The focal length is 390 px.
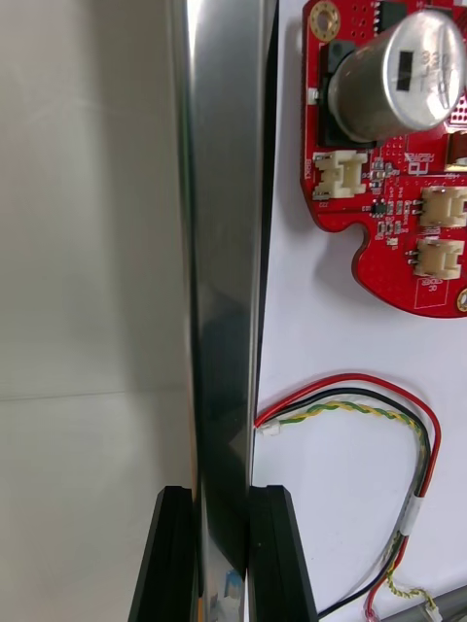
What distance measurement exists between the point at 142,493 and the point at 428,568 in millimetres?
196

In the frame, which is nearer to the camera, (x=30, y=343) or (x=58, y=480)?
(x=30, y=343)

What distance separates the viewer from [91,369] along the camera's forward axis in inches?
4.20

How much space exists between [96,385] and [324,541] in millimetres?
142

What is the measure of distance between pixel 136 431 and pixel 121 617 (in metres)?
0.101

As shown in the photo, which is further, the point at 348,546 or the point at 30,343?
the point at 348,546

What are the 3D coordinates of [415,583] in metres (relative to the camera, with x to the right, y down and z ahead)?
(0.115, 0.165, 0.229)

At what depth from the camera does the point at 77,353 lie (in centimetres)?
10.3

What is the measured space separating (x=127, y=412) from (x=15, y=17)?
97mm

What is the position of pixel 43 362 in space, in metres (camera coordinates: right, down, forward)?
(-0.049, 0.014, 0.102)

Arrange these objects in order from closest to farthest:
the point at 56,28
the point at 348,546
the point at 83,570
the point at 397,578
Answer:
the point at 56,28, the point at 83,570, the point at 348,546, the point at 397,578

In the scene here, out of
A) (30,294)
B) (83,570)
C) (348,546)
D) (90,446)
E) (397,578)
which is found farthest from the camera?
(397,578)

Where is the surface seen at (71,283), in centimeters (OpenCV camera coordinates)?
(-3.8, -0.7, 9.5)

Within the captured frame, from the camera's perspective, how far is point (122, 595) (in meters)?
0.154

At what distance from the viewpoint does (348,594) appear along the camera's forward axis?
213mm

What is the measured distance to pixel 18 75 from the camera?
74mm

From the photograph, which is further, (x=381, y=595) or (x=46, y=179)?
(x=381, y=595)

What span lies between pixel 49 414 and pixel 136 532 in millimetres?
63

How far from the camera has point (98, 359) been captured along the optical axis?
10.6cm

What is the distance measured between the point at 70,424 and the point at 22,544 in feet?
0.174

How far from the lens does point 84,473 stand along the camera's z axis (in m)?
0.123

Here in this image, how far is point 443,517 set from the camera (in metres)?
0.202

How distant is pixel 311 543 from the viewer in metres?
0.179
